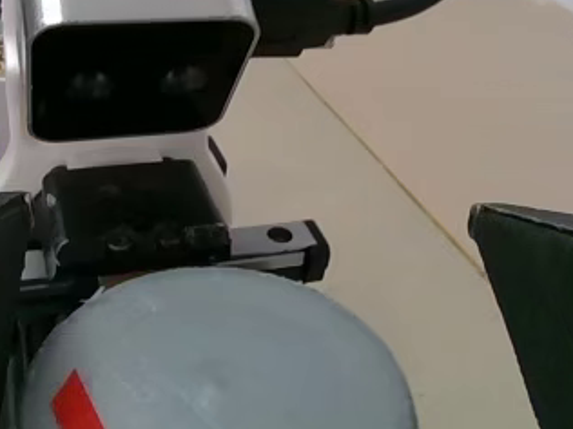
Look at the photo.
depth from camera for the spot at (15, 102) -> around 137 mm
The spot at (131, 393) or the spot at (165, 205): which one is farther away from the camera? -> the spot at (165, 205)
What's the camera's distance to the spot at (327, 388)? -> around 94 mm
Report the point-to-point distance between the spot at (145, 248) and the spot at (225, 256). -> around 18 mm
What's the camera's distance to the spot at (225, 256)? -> around 150 mm
